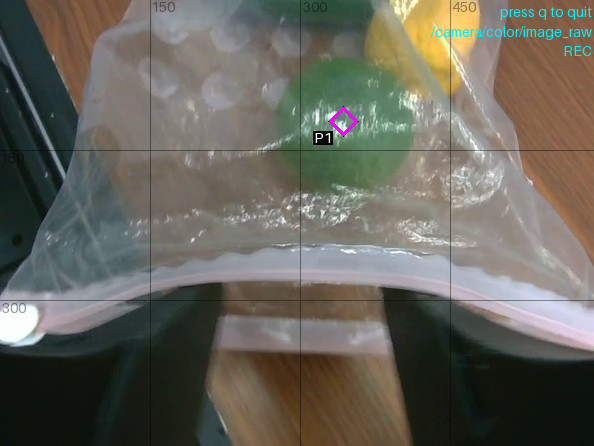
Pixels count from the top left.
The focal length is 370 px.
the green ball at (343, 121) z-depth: 175 millimetres.
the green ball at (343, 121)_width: 68 millimetres.
